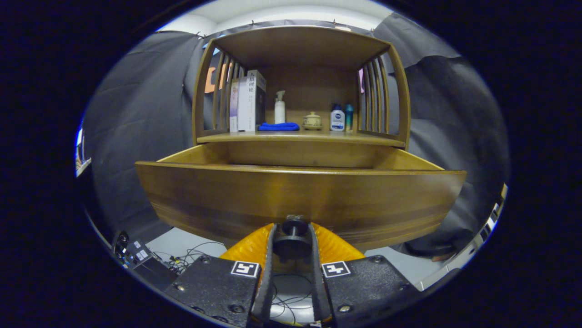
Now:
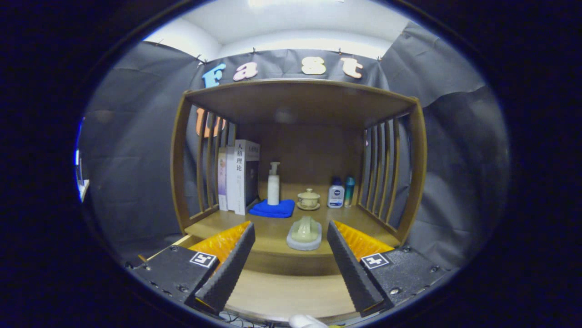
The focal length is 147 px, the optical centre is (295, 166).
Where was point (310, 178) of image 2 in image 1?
[312, 106]
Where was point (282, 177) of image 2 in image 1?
[287, 104]
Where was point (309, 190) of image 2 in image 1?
[312, 113]
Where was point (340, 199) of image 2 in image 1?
[341, 123]
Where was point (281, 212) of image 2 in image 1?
[289, 125]
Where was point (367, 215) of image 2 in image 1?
[368, 134]
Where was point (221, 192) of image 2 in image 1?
[233, 114]
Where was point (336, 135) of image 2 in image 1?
[333, 74]
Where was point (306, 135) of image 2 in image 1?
[307, 72]
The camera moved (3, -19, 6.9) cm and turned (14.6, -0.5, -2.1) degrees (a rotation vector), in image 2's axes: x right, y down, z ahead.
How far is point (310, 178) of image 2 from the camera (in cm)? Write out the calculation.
Match in image 1: (312, 106)
Lens distortion: too large to triangulate
Estimated depth ≈ 56.5 cm
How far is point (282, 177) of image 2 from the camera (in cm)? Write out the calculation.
Match in image 1: (287, 104)
Lens distortion: too large to triangulate
Estimated depth ≈ 57.1 cm
